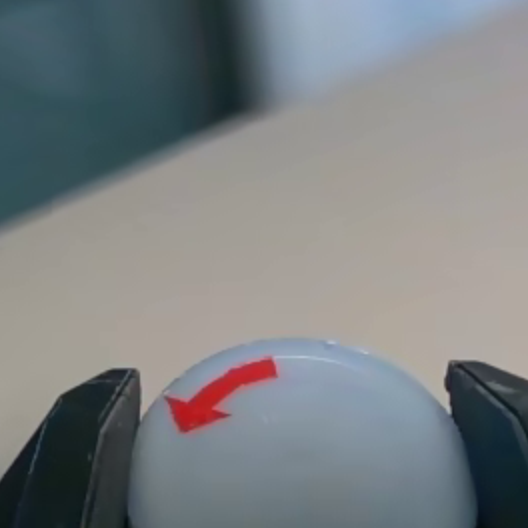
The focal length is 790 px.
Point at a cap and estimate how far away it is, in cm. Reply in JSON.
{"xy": [301, 499], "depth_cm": 10.9}
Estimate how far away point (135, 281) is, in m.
0.68
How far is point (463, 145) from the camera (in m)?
0.79
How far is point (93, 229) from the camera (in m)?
0.79
